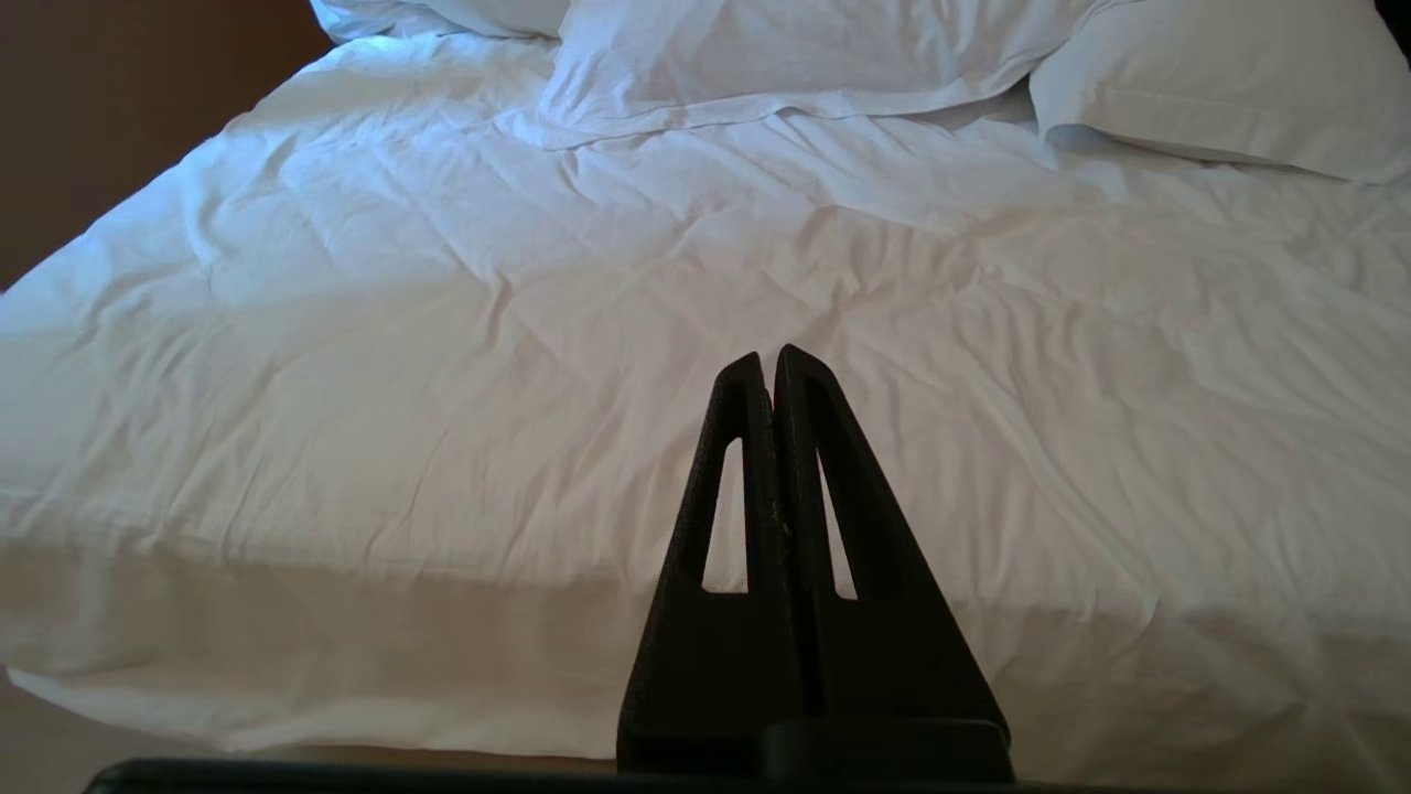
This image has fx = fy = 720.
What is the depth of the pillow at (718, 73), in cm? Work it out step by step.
True size ~ 62.3 cm
Endpoints: (553, 73), (1025, 73)
Size in pixels = 1025 - 553 = 472 px
Depth = focal length * true size / size in pixels = 720 * 62.3 / 472 = 95.0 cm
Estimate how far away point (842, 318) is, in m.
0.646
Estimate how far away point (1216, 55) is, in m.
0.788
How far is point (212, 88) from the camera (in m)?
1.842
